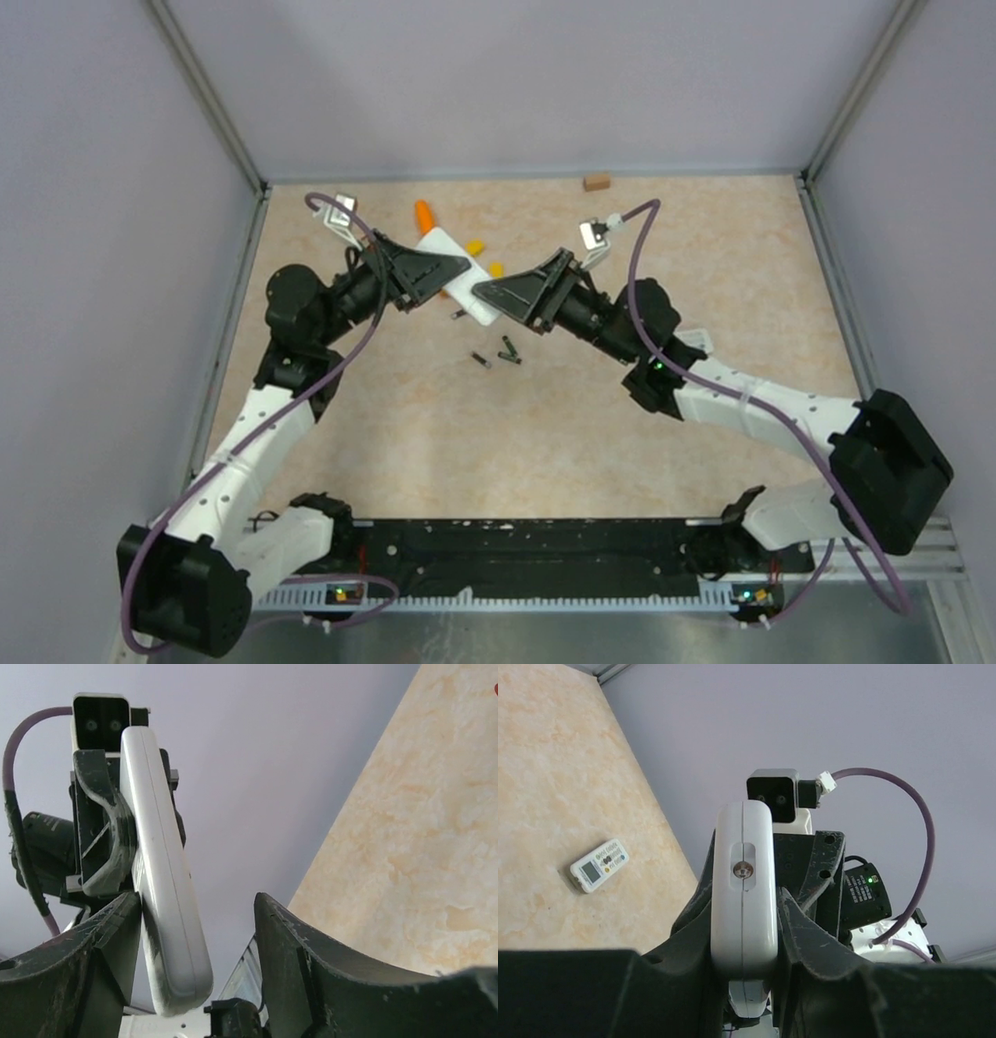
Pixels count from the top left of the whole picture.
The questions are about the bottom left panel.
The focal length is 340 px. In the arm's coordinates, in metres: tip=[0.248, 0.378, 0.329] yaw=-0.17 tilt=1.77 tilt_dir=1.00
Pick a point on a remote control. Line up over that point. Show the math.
Remote control: pixel (169, 897)
Spot straight below the gripper: (195, 899)
Gap right in the image ≈ 0.009 m, after correcting for the viewing angle (in raw pixels, the point is left of the landing spot)
Gap up in the image ≈ -0.022 m
Image right, in the arm's axes = (cos(yaw), sin(yaw)) = (cos(-0.17), sin(-0.17)) = (0.986, -0.169)
Image up, in the arm's axes = (-sin(yaw), cos(yaw)) = (0.169, 0.986)
Move = gap right × image right + gap up × image up = 0.009 × (0.986, -0.169) + (-0.022) × (0.169, 0.986) = (0.005, -0.023) m
Goal = tip + move = (0.248, 0.378) + (0.005, -0.023) = (0.253, 0.355) m
Distance to move = √(0.005² + (-0.023)²) = 0.024 m
Lined up before the move (within 0.02 m)? 0.024 ≥ 0.02, so no
